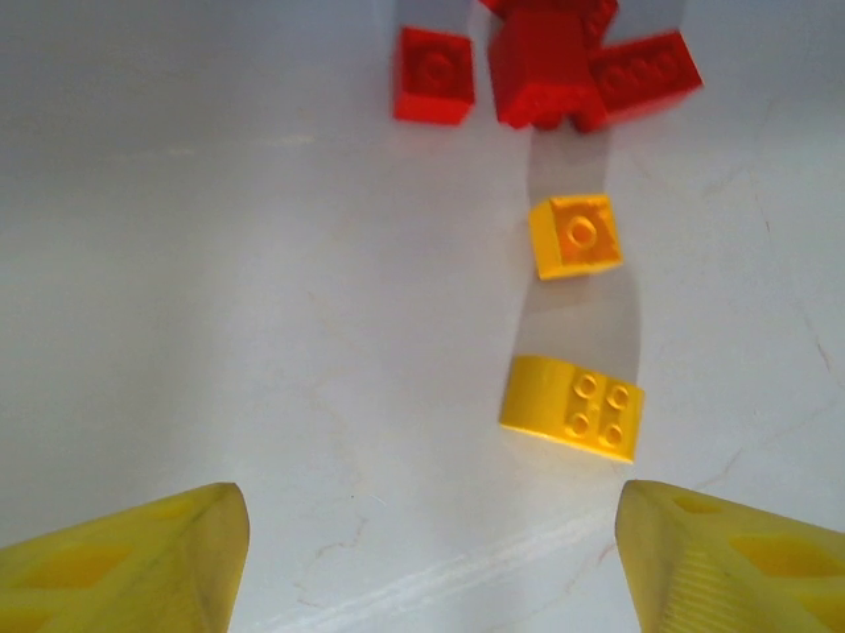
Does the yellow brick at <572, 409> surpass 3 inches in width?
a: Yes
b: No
b

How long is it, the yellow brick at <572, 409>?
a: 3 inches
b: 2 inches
b

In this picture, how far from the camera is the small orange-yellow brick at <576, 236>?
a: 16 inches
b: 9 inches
b

